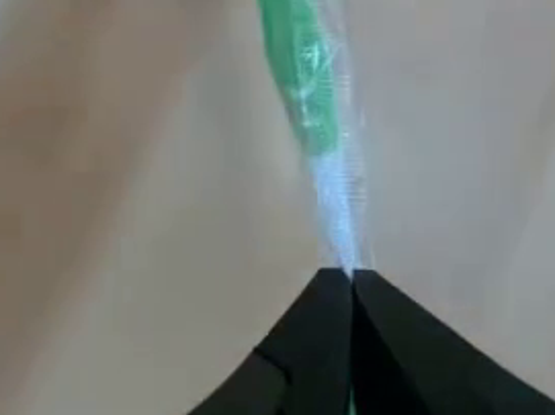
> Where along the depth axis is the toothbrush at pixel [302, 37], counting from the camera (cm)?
15.4cm.
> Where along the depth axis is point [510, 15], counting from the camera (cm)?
16.6cm.
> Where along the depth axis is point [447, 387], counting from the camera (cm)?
6.7cm.
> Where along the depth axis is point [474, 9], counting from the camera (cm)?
16.4cm.
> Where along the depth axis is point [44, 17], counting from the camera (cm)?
14.2cm.
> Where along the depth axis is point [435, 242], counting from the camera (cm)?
16.7cm.
